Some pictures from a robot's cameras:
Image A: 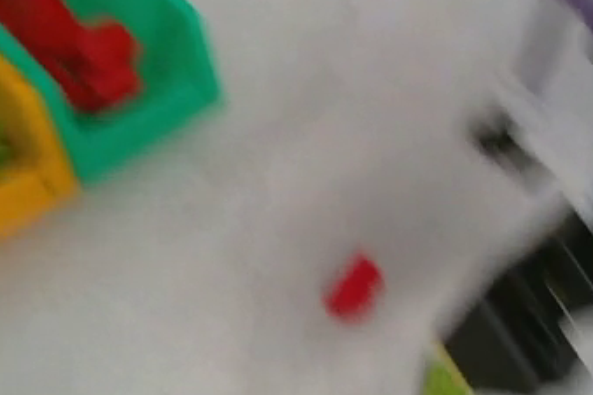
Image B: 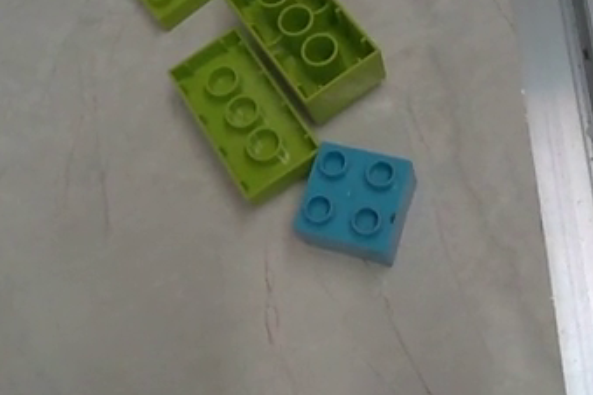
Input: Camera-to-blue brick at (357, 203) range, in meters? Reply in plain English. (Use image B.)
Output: The photo places the blue brick at (357, 203) at a depth of 0.220 meters.
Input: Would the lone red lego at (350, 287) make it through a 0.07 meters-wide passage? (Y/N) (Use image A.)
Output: Y
